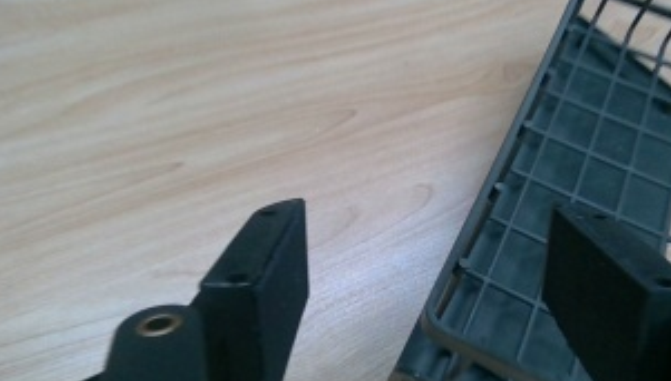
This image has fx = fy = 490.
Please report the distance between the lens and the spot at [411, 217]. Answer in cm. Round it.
24 cm.

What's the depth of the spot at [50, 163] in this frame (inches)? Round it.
10 in.

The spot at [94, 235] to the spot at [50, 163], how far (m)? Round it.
0.05 m.

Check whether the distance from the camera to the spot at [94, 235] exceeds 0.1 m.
Yes.

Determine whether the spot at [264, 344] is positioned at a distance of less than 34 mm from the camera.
No.

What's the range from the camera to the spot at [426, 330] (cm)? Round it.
11 cm.

